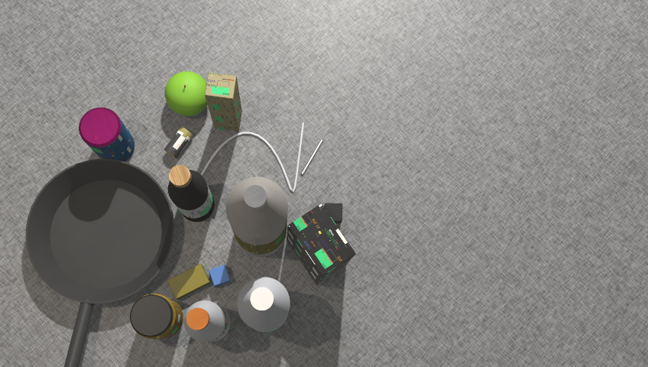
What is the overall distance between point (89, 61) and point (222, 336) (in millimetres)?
543

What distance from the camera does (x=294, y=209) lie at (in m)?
1.280

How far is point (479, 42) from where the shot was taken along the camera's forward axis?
136.7 cm

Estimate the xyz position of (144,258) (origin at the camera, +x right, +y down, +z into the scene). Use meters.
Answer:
(-0.303, 0.127, 1.243)

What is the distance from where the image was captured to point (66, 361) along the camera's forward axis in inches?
45.15

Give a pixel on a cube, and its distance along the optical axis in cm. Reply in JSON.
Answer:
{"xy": [219, 275], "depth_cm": 122.1}

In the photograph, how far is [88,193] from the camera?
1260 millimetres

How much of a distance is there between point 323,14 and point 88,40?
427 millimetres

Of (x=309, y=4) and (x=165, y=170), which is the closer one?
(x=165, y=170)

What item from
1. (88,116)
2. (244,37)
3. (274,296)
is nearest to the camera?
(274,296)

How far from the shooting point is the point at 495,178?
4.310ft

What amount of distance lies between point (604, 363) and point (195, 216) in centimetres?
73.5

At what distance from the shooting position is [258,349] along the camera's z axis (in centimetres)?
122.6

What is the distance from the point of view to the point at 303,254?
1149 mm

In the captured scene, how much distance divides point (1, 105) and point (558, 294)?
102.2 cm

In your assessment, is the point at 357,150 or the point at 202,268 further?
the point at 357,150

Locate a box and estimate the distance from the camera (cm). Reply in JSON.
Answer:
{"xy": [319, 244], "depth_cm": 110.3}

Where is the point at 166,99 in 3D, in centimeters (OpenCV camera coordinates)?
(-27.0, -14.3, 126.2)

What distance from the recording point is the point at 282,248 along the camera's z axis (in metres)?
1.265
